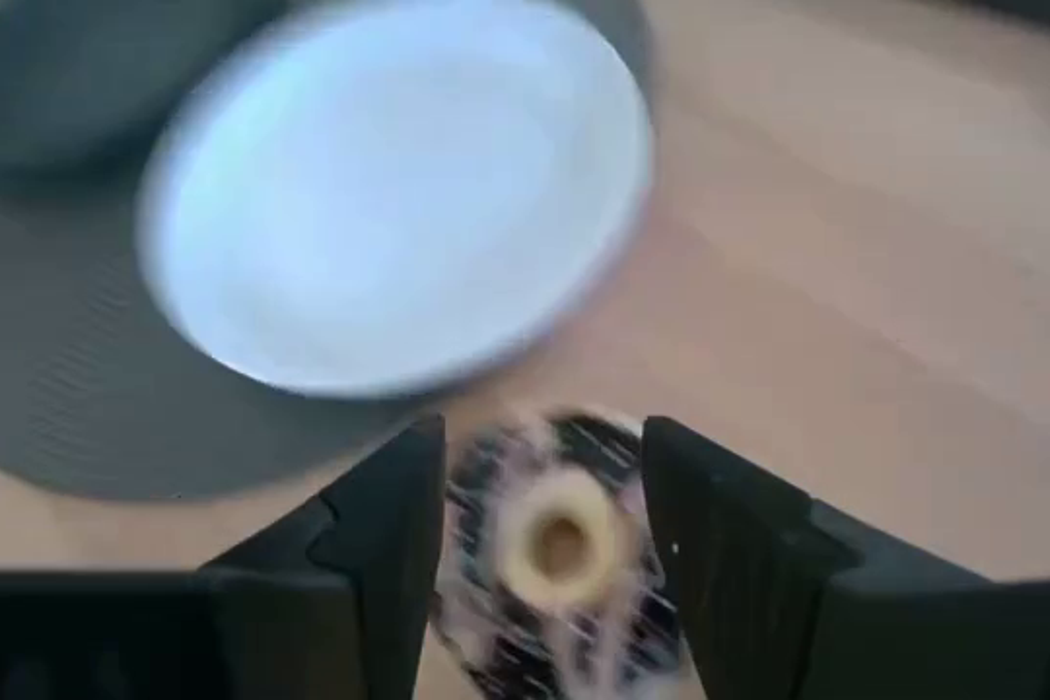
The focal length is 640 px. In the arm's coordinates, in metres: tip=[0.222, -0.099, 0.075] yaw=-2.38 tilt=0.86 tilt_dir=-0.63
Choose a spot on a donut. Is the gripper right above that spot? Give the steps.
Donut: at (549, 535)
Spot straight below the gripper: (588, 546)
Gap right in the picture ≈ -0.011 m
Gap up in the picture ≈ 0.003 m
Picture right, in the arm's axes = (cos(yaw), sin(yaw)) = (cos(-2.38), sin(-2.38)) = (-0.724, -0.690)
Picture up, in the arm's axes = (-sin(yaw), cos(yaw)) = (0.690, -0.724)
Move = gap right × picture right + gap up × picture up = -0.011 × (-0.724, -0.690) + 0.003 × (0.690, -0.724) = (0.010, 0.005) m
Goal = tip + move = (0.222, -0.099) + (0.010, 0.005) = (0.232, -0.094) m
Distance to move = √(0.010² + 0.005²) = 0.011 m
Lined up (within 0.02 m)? 0.011 < 0.02, so yes
